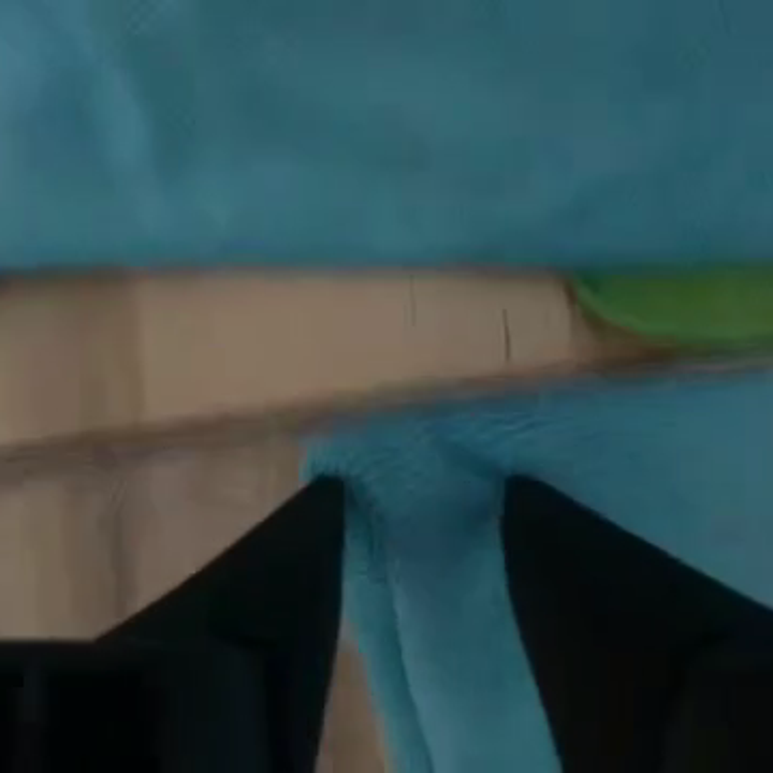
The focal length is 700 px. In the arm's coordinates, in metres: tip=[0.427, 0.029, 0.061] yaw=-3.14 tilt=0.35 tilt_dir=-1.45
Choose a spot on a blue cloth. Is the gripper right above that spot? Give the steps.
Blue cloth: pixel (664, 451)
Where the gripper would land: (430, 489)
Gap right in the picture ≈ 0.051 m
Gap up in the picture ≈ 0.006 m
Picture right, in the arm's axes = (cos(yaw), sin(yaw)) = (cos(-3.14), sin(-3.14)) = (-1.000, -0.002)
Picture up, in the arm's axes = (-sin(yaw), cos(yaw)) = (0.002, -1.000)
Move = gap right · picture right + gap up · picture up = 0.051 · (-1.000, -0.002) + 0.006 · (0.002, -1.000) = (-0.051, -0.006) m
Target = tip + move = (0.427, 0.029) + (-0.051, -0.006) = (0.376, 0.023) m
Length of the move = √((-0.051)² + (-0.006)²) = 0.051 m
Lined up (within 0.02 m)? 0.051 ≥ 0.02, so no
